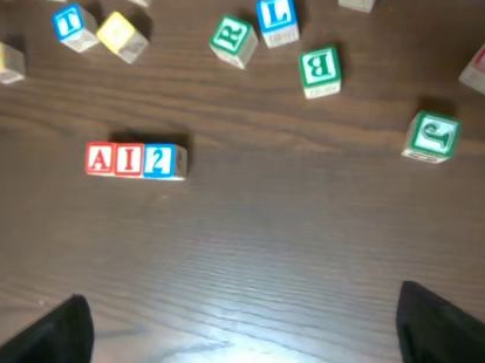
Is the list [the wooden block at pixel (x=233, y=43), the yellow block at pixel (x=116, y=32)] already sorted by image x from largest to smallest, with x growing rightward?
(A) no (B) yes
(B) yes
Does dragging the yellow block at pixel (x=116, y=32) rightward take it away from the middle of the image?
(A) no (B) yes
(A) no
